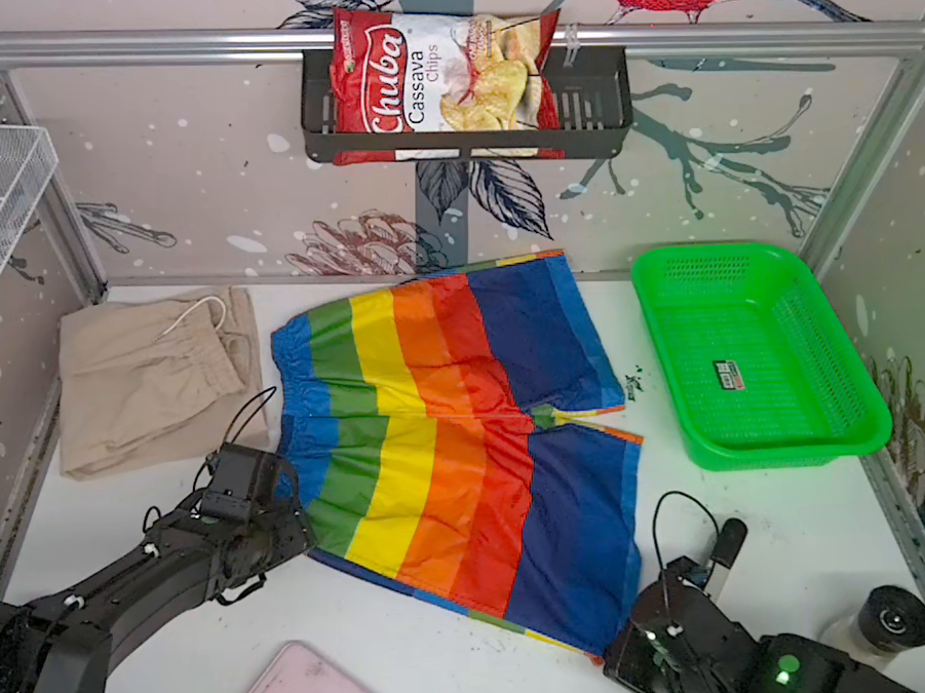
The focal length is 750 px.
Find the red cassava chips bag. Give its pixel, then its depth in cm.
(393, 71), 90.5 cm
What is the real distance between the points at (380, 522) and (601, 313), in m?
0.520
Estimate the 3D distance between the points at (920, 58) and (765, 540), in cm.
65.6
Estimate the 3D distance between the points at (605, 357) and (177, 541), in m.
0.716
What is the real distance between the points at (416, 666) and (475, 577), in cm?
12.3
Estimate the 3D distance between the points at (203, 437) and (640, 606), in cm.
62.3
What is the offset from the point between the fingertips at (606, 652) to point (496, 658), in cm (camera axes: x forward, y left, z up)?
0.6, 12.3, -1.0
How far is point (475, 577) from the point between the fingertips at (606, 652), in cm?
16.7
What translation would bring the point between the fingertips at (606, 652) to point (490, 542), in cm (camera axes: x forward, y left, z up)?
9.5, 12.1, 9.8
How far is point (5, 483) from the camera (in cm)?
104.0
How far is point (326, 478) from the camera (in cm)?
97.3
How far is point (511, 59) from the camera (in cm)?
89.0
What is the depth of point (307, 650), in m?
0.838
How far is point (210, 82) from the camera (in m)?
1.034
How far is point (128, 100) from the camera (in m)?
1.049
